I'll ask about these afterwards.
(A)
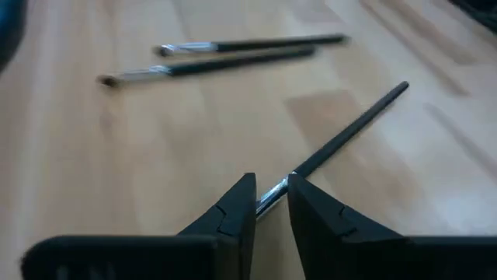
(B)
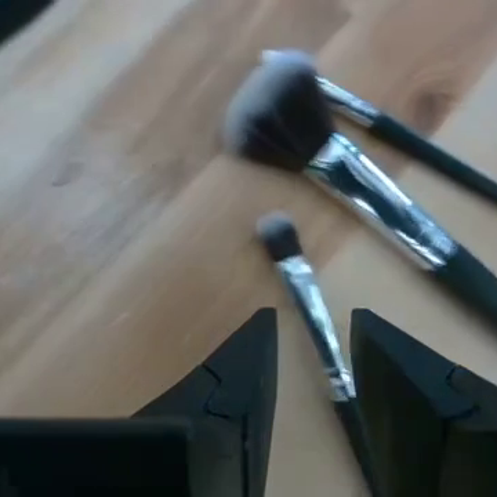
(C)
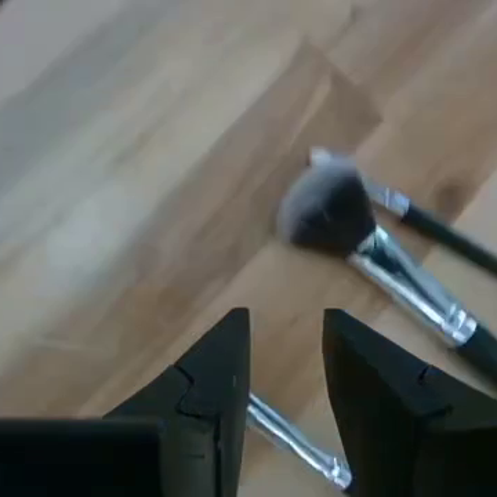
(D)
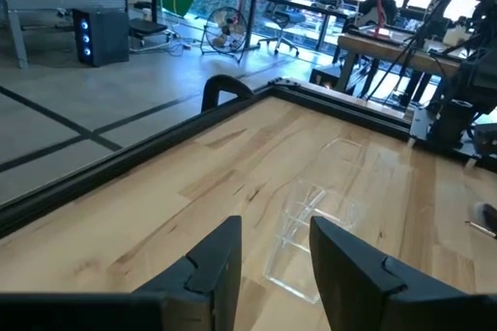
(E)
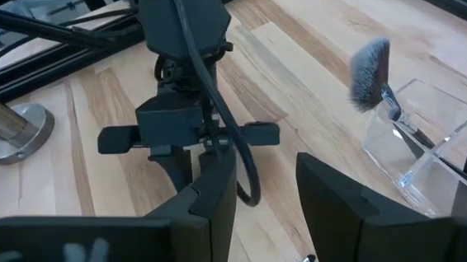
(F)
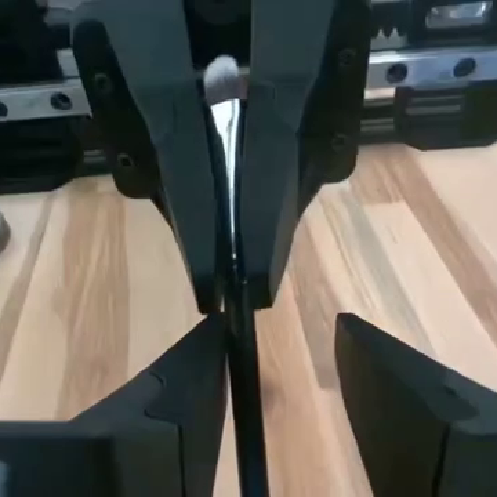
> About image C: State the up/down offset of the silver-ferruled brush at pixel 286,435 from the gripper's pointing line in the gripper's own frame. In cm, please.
down by 4.6 cm
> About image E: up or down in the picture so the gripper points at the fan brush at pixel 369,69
up
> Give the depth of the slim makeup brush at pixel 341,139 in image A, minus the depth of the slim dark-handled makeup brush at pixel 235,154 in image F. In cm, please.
3.5 cm
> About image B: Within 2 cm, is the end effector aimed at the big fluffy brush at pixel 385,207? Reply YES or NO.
NO
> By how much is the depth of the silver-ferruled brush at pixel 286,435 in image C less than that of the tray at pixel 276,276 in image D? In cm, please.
15.6 cm
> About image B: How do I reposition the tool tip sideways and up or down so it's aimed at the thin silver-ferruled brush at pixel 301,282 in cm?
left by 0.3 cm and up by 0.4 cm
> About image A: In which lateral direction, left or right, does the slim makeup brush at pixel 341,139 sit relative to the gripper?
right
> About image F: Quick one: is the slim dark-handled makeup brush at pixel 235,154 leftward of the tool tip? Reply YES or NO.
YES
